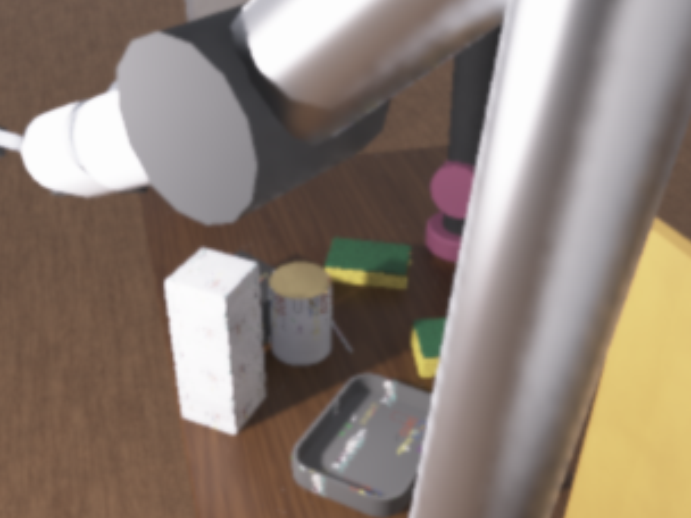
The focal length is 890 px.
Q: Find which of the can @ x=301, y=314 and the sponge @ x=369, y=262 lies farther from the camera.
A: sponge
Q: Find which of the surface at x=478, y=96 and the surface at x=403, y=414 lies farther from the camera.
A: surface at x=478, y=96
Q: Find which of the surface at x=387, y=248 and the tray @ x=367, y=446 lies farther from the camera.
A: surface at x=387, y=248
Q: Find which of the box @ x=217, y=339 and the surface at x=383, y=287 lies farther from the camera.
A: surface at x=383, y=287
